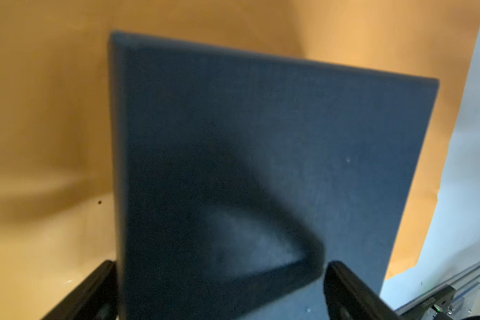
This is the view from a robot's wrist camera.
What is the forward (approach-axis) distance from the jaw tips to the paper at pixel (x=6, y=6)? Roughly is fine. 0.04 metres
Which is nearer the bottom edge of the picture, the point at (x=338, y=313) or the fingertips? the point at (x=338, y=313)
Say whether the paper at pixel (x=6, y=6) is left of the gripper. yes
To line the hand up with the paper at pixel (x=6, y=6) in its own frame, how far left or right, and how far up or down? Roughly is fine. 0.08 metres left, then 0.09 metres up
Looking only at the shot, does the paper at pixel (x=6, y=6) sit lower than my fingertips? no
